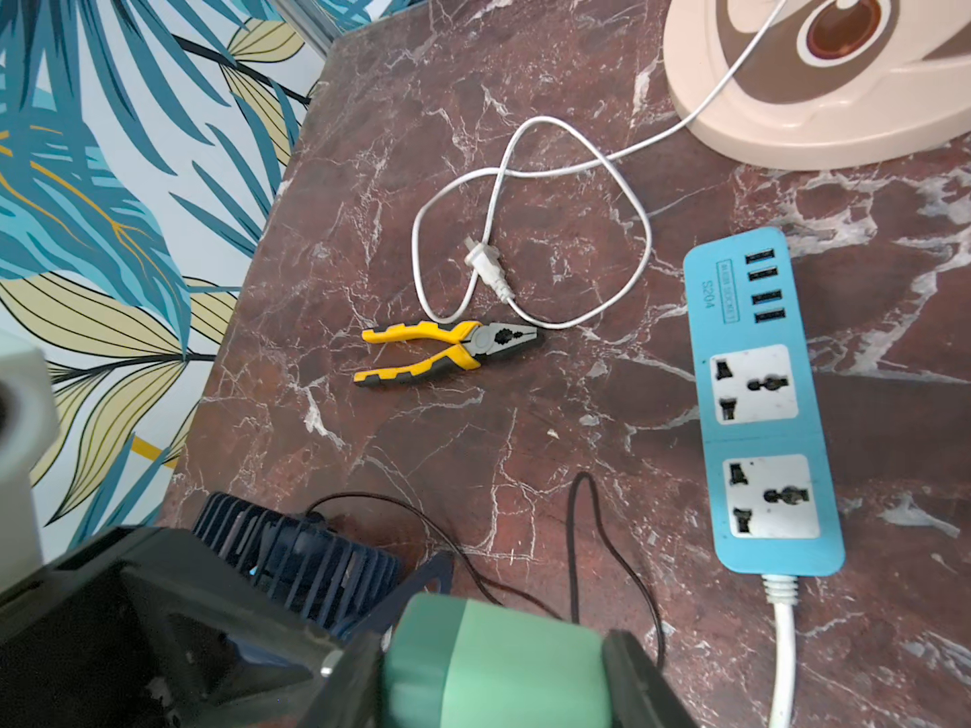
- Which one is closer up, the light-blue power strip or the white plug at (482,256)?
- The light-blue power strip
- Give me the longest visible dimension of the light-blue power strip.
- Approximately 15.8 cm
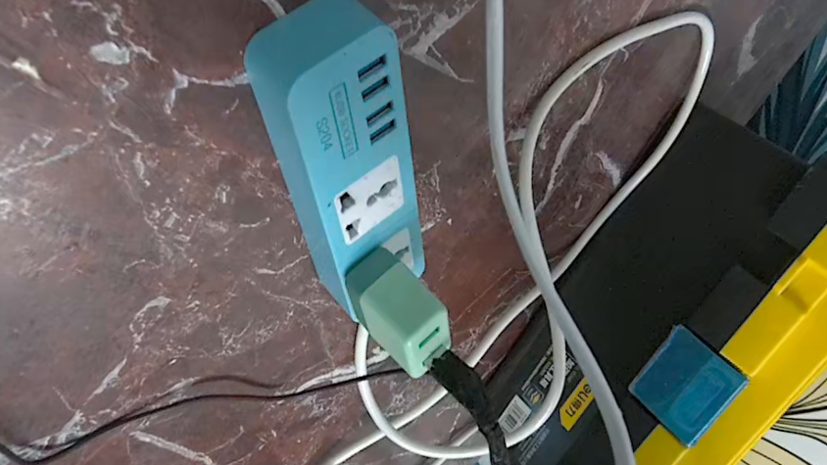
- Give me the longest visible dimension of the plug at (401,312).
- Approximately 5.5 cm
